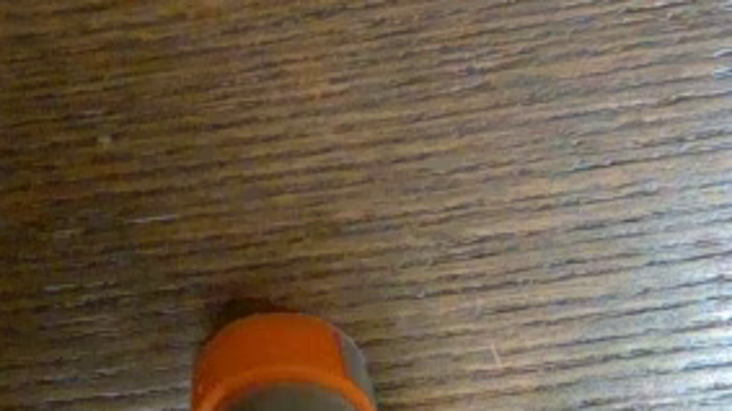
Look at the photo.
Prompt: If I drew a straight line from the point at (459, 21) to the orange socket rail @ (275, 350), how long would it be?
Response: Roughly 3.3cm

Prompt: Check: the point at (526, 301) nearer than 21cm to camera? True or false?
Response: True

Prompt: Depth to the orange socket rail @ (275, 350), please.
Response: Roughly 7.7cm

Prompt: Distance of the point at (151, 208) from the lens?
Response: Roughly 7.8cm

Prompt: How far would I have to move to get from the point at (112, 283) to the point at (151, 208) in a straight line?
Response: Roughly 0.9cm

